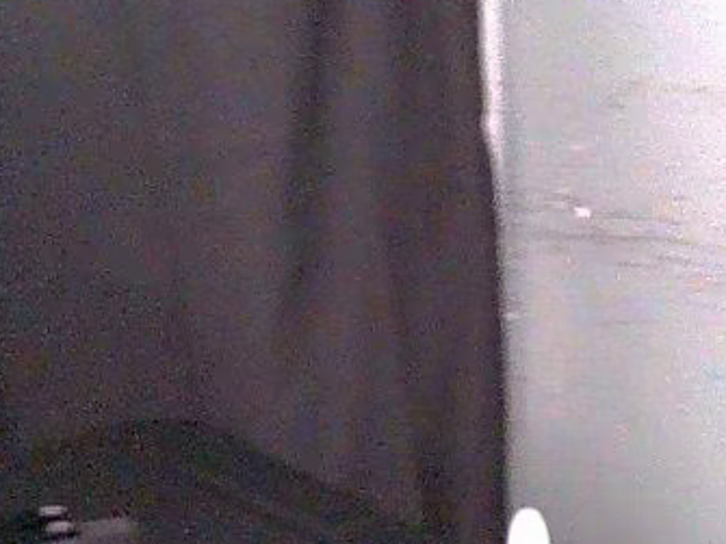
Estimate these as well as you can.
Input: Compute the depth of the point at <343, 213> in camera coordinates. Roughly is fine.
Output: about 33 in
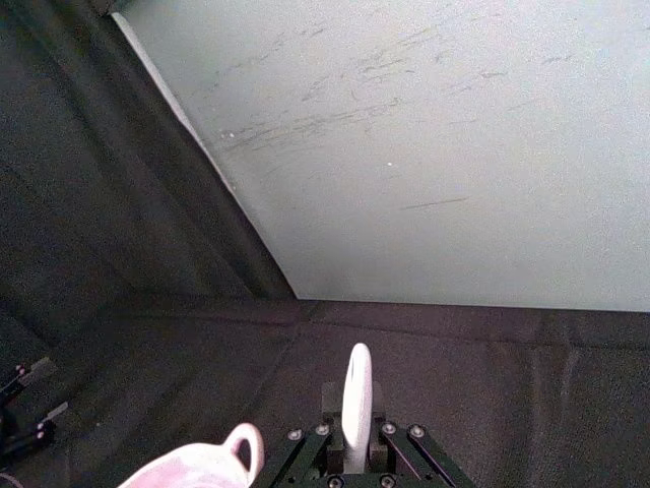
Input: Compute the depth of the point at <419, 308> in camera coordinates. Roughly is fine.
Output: about 16 in
